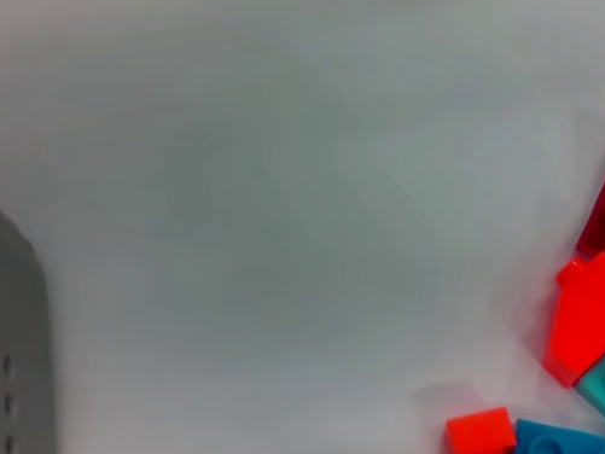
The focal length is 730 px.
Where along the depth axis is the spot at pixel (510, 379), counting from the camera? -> 204 mm
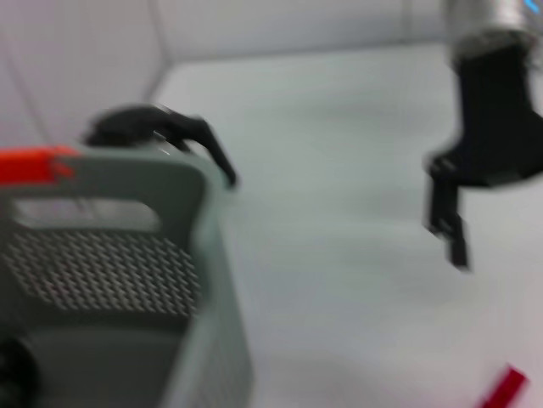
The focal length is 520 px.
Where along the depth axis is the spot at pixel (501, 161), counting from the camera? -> 300 mm
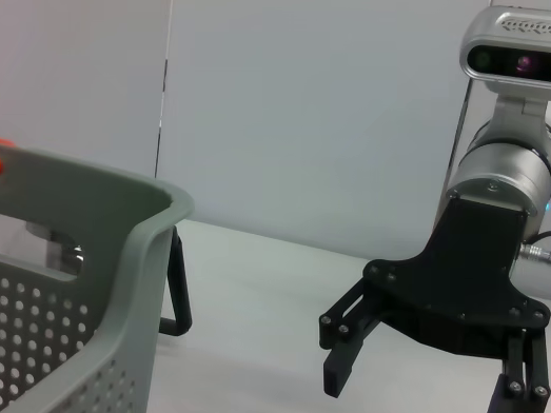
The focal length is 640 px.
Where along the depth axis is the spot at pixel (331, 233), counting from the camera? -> 854 mm
